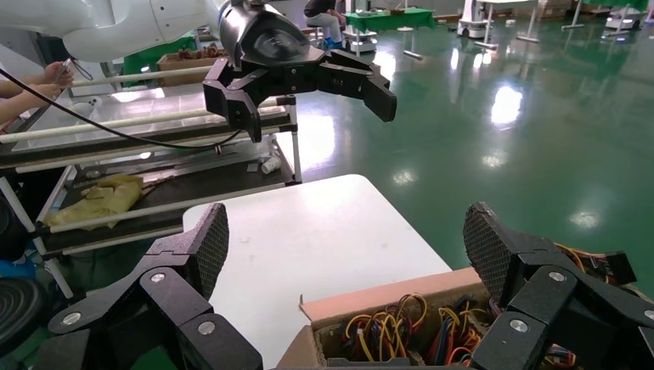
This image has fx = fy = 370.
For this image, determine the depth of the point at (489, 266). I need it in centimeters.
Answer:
From the lens, the point at (489, 266) is about 12.6 centimeters away.
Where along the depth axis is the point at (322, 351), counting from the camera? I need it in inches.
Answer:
The camera sees the point at (322, 351) at a depth of 15.5 inches.
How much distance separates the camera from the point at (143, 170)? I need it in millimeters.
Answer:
Measured from the camera, the point at (143, 170) is 1925 millimeters away.
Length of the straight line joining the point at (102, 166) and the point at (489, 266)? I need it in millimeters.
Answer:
The straight-line distance between the point at (102, 166) and the point at (489, 266) is 2238 millimeters.
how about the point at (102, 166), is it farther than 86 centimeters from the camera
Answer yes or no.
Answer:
yes
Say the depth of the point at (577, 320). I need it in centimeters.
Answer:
The depth of the point at (577, 320) is 9.4 centimeters.
